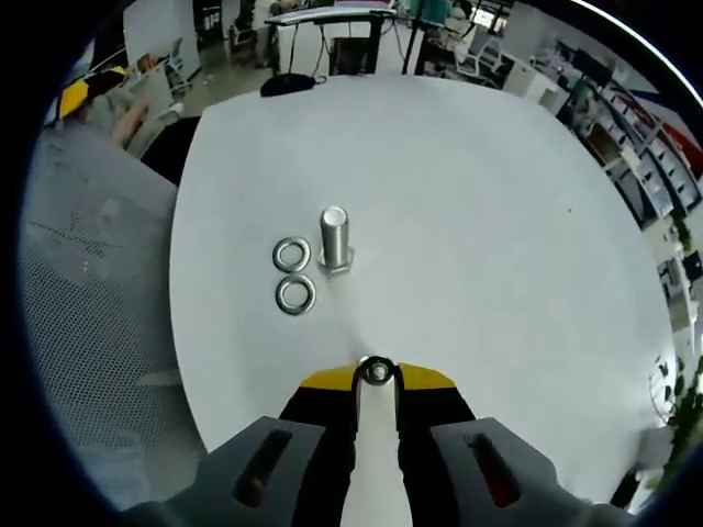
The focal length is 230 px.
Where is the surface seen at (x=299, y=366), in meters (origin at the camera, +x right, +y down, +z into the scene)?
(-0.054, 0.080, 0.165)

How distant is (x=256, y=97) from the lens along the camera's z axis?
0.342 m

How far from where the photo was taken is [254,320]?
176 mm

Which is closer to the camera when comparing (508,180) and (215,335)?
(215,335)

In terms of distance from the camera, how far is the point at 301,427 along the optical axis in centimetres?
5.6

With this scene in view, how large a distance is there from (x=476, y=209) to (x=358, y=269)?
163mm

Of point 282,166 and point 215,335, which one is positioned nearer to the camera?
point 215,335

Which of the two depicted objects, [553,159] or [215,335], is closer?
[215,335]

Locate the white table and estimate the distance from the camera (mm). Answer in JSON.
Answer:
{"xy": [495, 220], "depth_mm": 251}

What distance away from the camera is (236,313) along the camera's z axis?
176mm

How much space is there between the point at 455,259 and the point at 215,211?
10.41 inches

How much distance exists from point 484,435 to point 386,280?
0.529 ft

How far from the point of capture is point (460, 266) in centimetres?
21.7

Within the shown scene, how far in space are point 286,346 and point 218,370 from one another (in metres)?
0.069

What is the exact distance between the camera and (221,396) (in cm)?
14.3

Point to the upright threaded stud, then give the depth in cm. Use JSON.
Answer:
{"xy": [334, 237], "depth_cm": 15.4}

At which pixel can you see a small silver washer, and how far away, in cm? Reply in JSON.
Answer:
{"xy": [377, 371], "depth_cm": 11.5}

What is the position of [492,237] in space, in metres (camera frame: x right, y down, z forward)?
(0.143, -0.030, 0.238)

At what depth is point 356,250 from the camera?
0.212 metres

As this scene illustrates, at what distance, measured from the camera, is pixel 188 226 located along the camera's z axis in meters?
0.207
